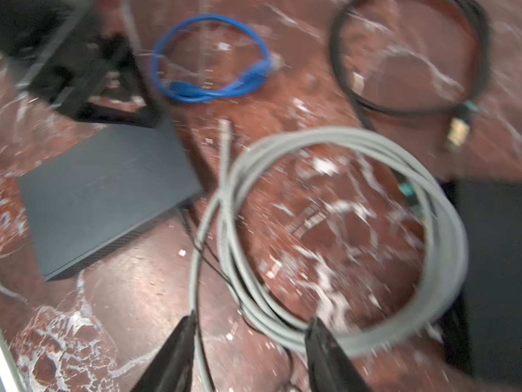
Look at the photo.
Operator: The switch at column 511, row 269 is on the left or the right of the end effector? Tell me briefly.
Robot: Looks like right.
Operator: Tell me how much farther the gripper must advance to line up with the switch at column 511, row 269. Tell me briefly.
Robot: 7.5 centimeters or so.
